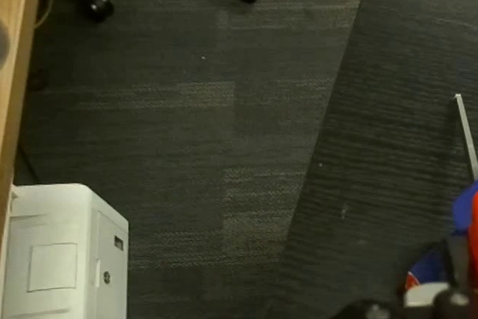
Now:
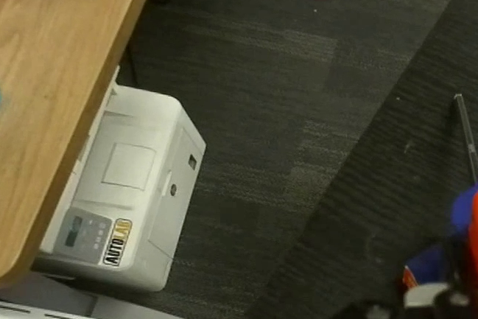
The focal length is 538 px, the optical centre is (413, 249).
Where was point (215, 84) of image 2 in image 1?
[120, 157]
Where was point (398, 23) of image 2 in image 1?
[290, 50]
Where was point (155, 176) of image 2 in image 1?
[84, 269]
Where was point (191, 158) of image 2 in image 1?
[116, 239]
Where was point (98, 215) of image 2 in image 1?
out of view
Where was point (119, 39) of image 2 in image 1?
[6, 152]
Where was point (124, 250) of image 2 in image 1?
out of view
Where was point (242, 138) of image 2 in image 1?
[164, 205]
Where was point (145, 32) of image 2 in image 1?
[30, 123]
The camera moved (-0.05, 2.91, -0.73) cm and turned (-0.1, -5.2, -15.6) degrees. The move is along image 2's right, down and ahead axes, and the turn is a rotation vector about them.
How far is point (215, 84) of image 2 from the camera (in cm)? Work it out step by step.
In image 1: (120, 157)
Lens distortion: small
Corrected for the turn = (120, 157) rotated by (0.1, 5.2, 15.6) degrees = (213, 94)
Shift in y = 94 − 84 = 10 px
Pixels from centre = 94 − 249 = -155 px
Depth = (focal length × move down − pixels from centre × move ahead) ÷ shift = (538 × 2.91 − (-155) × (-0.73)) ÷ 10 = (1565.58 − 113.15) ÷ 10 = 1452.43 ÷ 10 = 145.2 cm
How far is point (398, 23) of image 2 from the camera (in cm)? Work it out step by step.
In image 1: (290, 50)
Lens distortion: small
Corrected for the turn = (290, 50) rotated by (0.1, 5.2, 15.6) degrees = (397, 32)
Shift in y = 32 − 23 = 9 px, too small to triangulate
Depth ≈ 156.8 cm
